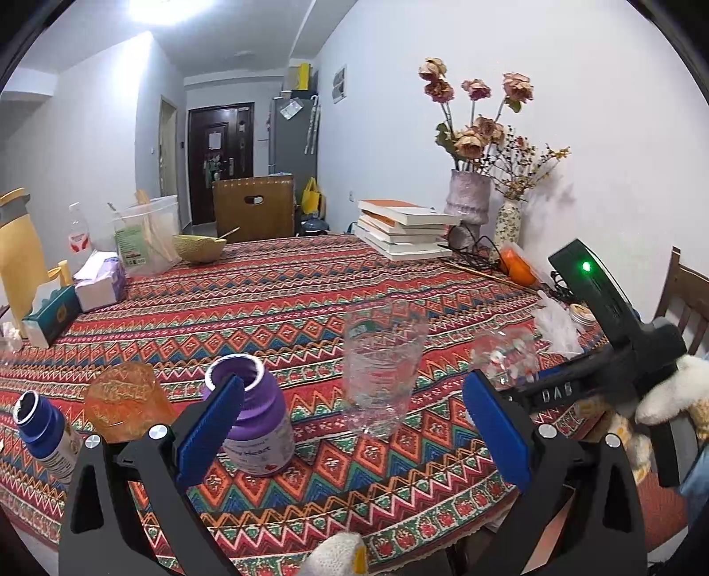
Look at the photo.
depth check: point <566, 274> beyond point <226, 90>?
a. Yes
b. No
-> b. No
Give the depth of point <453, 435> relative to the camera.
a. 11.4 centimeters
b. 5.7 centimeters
c. 22.8 centimeters
d. 45.7 centimeters
-> c. 22.8 centimeters
Which sits in front relative to the camera, point <447, 286> or point <497, 222>?
a. point <447, 286>
b. point <497, 222>
-> a. point <447, 286>
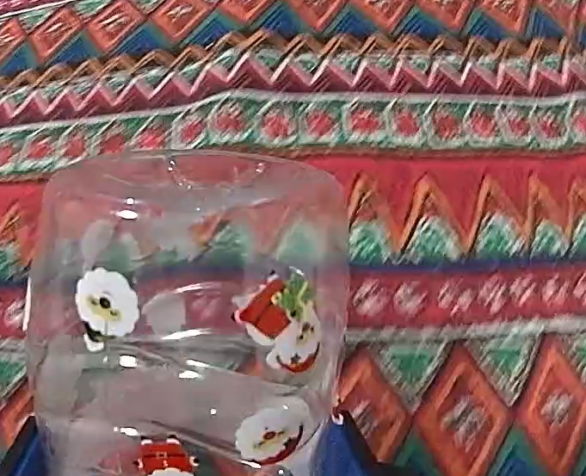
depth check: point <41, 150> beyond point <114, 261>?
a. Yes
b. No
-> a. Yes
Give the depth of point <172, 52> relative to the camera.
a. 87.4 centimeters
b. 24.1 centimeters
c. 166.7 centimeters
d. 45.9 centimeters
-> b. 24.1 centimeters
Which sits in front relative to the camera, point <112, 148> or point <504, 354>?
a. point <112, 148>
b. point <504, 354>
-> b. point <504, 354>
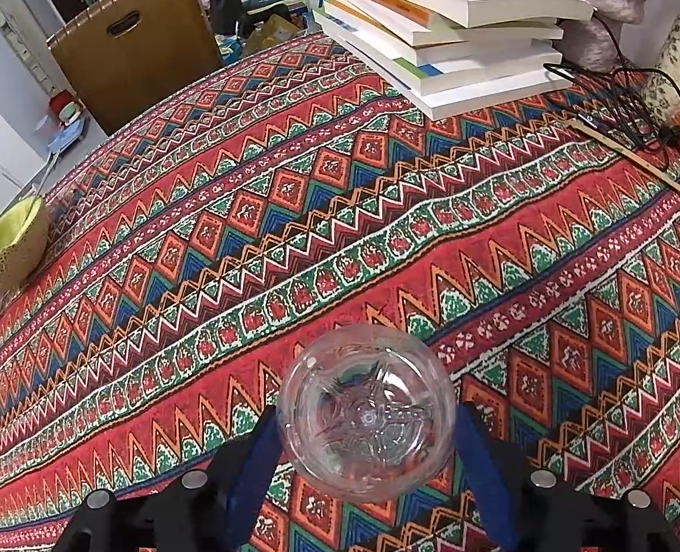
depth check: point <213, 314> beyond point <283, 499>?
a. No
b. Yes
-> b. Yes
Give the depth of point <391, 225> relative to the camera.
a. 23.3 centimeters
b. 9.8 centimeters
c. 35.9 centimeters
d. 15.1 centimeters
-> a. 23.3 centimeters
Which sits in front relative to the camera, point <454, 514> or point <349, 187>?
a. point <454, 514>
b. point <349, 187>
-> a. point <454, 514>
